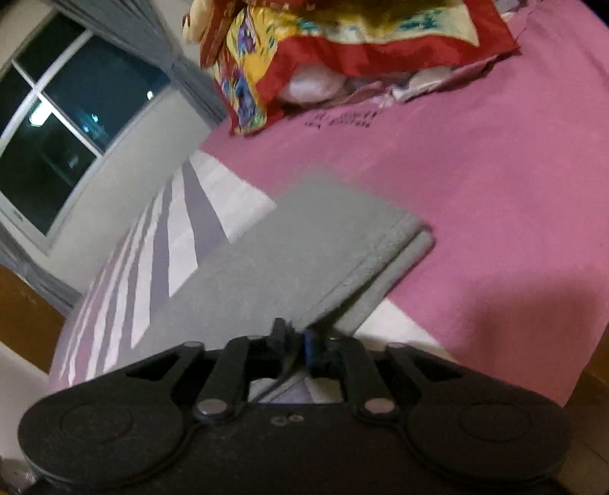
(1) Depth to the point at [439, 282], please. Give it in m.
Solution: approximately 0.130 m
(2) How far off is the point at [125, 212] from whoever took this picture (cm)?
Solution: approximately 181.8 cm
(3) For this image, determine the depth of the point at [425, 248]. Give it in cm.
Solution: approximately 14.1 cm
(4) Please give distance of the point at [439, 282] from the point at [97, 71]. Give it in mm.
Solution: approximately 2430 mm
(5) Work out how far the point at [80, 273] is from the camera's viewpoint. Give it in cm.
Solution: approximately 178.0 cm
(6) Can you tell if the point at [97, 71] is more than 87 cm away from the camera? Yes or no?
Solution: yes
